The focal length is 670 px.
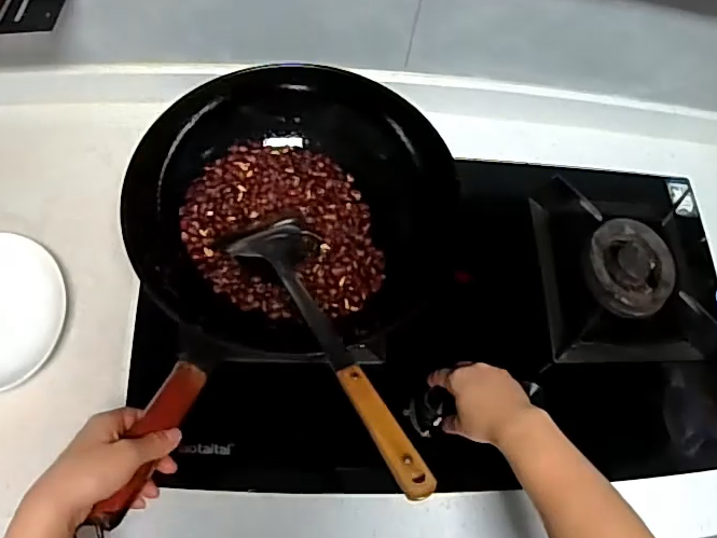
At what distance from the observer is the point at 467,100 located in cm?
90.3

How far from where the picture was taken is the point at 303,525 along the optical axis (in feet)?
2.081

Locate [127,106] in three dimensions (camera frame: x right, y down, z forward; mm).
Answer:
(-319, -227, 868)

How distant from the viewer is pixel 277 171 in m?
0.714

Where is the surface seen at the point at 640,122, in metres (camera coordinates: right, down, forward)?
(0.442, -0.224, 0.950)

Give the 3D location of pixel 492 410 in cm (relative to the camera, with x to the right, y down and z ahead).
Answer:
(11.7, 12.2, 56.1)

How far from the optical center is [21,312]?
64.9 centimetres

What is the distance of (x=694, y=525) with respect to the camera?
67.8cm

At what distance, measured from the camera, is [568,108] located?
934 mm

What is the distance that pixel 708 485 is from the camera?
734 mm

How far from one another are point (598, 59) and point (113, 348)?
0.733 m

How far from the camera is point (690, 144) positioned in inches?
36.89

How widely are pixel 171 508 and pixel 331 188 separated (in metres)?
0.381

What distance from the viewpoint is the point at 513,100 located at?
3.022 ft
